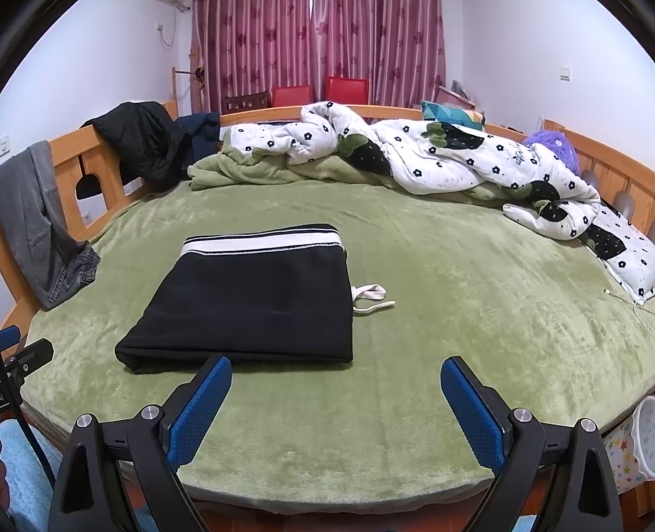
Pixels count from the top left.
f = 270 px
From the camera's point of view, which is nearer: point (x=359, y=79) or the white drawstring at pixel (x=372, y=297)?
The white drawstring at pixel (x=372, y=297)
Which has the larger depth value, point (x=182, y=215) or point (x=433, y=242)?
Point (x=182, y=215)
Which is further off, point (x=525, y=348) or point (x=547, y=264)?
Point (x=547, y=264)
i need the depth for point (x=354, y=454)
221mm
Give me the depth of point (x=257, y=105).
2076mm
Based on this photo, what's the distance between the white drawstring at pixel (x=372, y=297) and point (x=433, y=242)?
241mm
